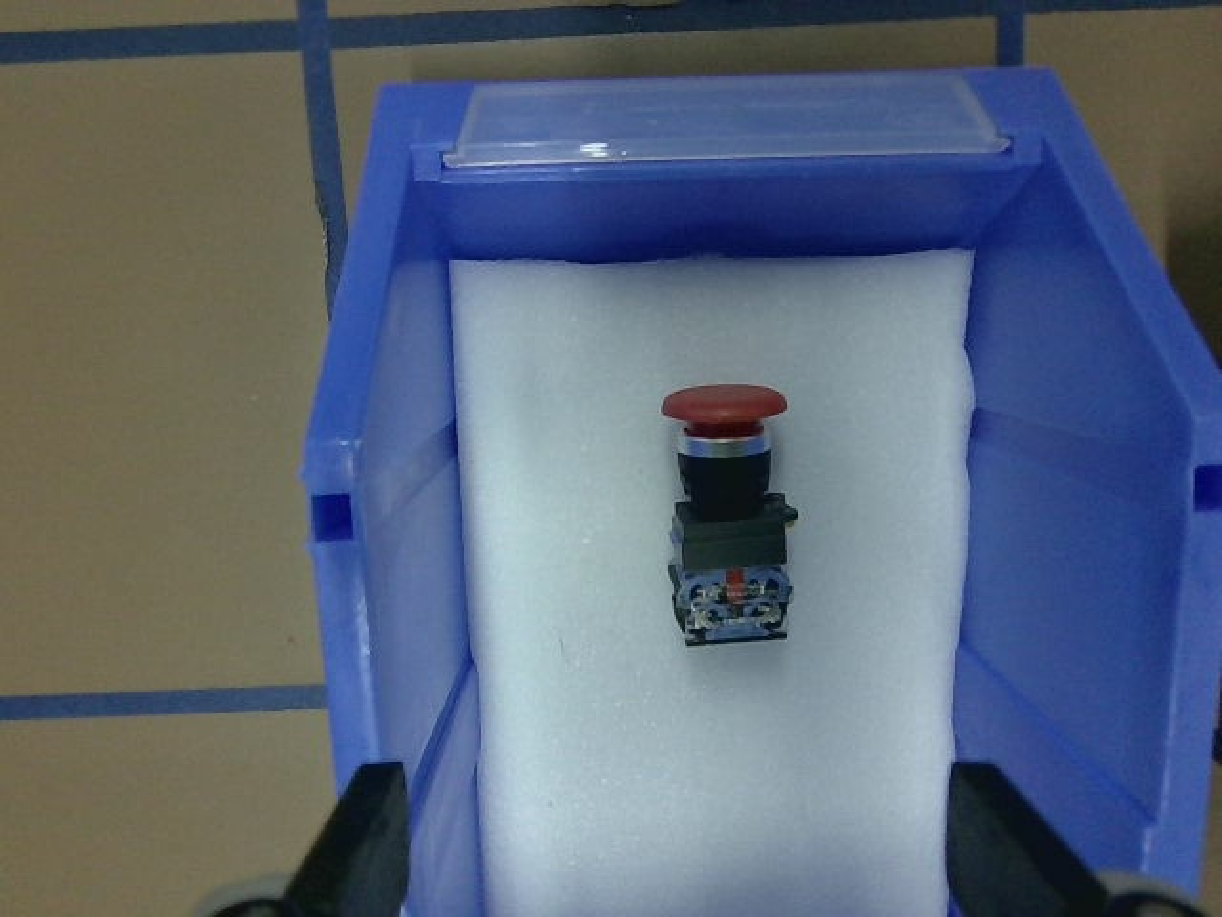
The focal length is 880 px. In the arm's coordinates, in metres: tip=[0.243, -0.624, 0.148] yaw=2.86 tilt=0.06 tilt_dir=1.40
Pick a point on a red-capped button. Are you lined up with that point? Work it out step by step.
Red-capped button: at (718, 411)
Where the gripper would land: (651, 569)
Offset right in the picture: about 0.021 m
Offset up in the picture: about 0.054 m
Picture right, in the arm's axes = (cos(yaw), sin(yaw)) = (cos(2.86), sin(2.86)) = (-0.961, 0.278)
Picture up, in the arm's axes = (-sin(yaw), cos(yaw)) = (-0.278, -0.961)
Move = offset right * picture right + offset up * picture up = 0.021 * (-0.961, 0.278) + 0.054 * (-0.278, -0.961) = (-0.035, -0.046) m
New position = tip + move = (0.243, -0.624) + (-0.035, -0.046) = (0.208, -0.670) m
Distance to move = sqrt((-0.035)^2 + (-0.046)^2) = 0.058 m
Lined up (within 0.02 m)? 0.058 >= 0.02, so no
